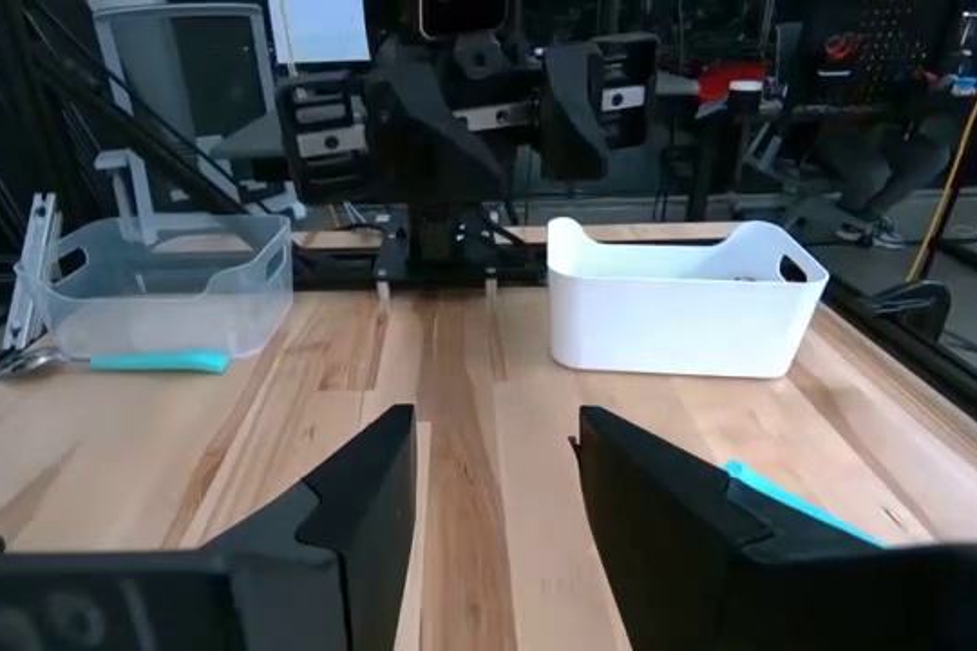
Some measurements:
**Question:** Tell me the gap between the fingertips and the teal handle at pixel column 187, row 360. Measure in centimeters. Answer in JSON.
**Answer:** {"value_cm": 41.3}

